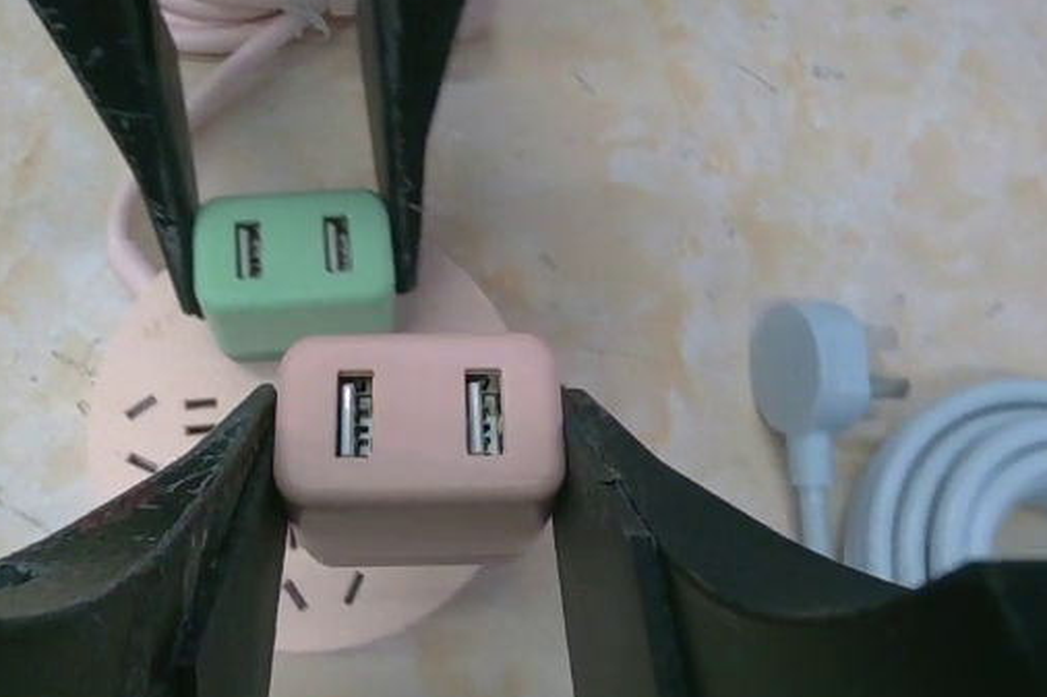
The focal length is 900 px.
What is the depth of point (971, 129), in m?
0.292
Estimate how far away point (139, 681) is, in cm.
6.8
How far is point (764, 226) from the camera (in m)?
0.276
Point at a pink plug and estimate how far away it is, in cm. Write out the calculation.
Position in the image: (421, 425)
Opposite edges: (275, 452), (561, 445)
Size in the image = √((561 − 275)² + (452 − 445)²) = 286 px
Physical size ≈ 3.9 cm
Depth = focal length × physical size ÷ size in the image = 900 × 3.9 ÷ 286 = 12.3 cm
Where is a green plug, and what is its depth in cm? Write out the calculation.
Position in the image: (292, 249)
Opposite edges: (194, 280), (393, 268)
Size in the image = √((393 − 194)² + (280 − 268)²) = 199 px
Physical size ≈ 4.0 cm
Depth = focal length × physical size ÷ size in the image = 900 × 4.0 ÷ 199 = 18.1 cm
